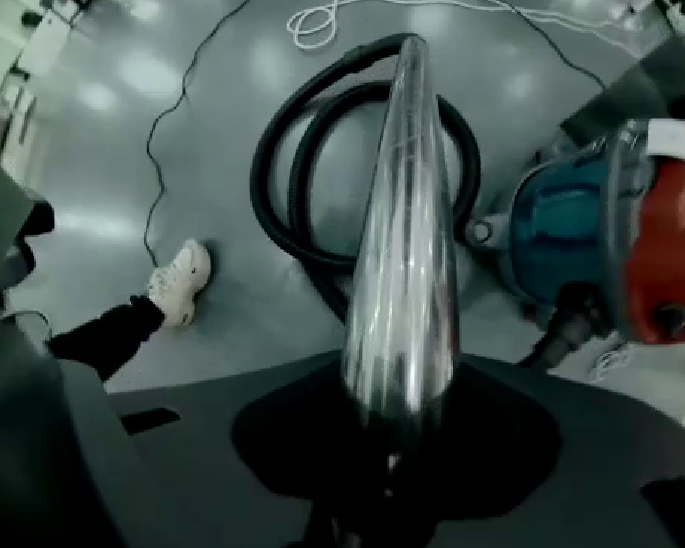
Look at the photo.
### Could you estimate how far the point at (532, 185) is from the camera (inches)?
11.6 in

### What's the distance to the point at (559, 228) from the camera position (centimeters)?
22.7 cm

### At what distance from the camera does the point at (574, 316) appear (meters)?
0.204 m

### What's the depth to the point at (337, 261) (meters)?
0.451 m

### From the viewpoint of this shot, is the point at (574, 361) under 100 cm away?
yes

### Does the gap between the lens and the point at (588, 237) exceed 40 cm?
no

